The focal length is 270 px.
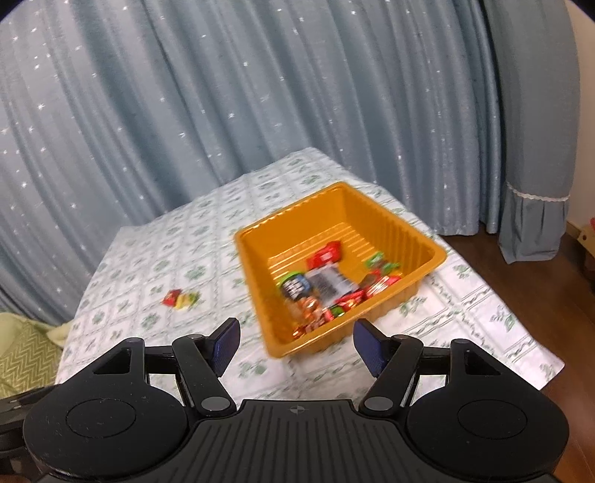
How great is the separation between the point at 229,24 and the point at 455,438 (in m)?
1.01

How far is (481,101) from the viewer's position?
895 millimetres

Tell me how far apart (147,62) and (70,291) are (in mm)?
1092

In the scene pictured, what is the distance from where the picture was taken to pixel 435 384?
21.6 centimetres

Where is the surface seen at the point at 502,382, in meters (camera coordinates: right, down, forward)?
(0.056, 0.034, 0.055)

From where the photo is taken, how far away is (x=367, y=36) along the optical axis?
0.69 m

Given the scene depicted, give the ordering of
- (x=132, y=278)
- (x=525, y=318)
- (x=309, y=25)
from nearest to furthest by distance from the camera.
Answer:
(x=132, y=278), (x=309, y=25), (x=525, y=318)

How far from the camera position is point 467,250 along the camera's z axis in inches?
51.05

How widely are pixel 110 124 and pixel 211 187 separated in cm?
45.1

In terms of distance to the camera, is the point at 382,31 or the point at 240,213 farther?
the point at 382,31

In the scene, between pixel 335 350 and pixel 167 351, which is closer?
pixel 167 351

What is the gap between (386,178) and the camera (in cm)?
107.3

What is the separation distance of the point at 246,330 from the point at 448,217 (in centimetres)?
132.1

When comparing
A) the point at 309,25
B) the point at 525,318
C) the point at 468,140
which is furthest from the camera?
the point at 468,140

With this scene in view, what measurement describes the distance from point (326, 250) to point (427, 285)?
154mm

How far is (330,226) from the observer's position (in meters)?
0.50

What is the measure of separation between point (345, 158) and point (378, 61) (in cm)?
41.3

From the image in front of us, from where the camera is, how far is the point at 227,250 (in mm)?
566

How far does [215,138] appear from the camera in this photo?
2.787 ft

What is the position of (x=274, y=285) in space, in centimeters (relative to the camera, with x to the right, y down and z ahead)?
(-3.3, 4.2, 42.5)

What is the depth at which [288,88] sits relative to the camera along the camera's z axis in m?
0.79

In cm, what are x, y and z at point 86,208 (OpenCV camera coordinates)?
(-81.9, -19.3, 84.9)

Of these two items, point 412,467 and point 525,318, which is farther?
point 525,318
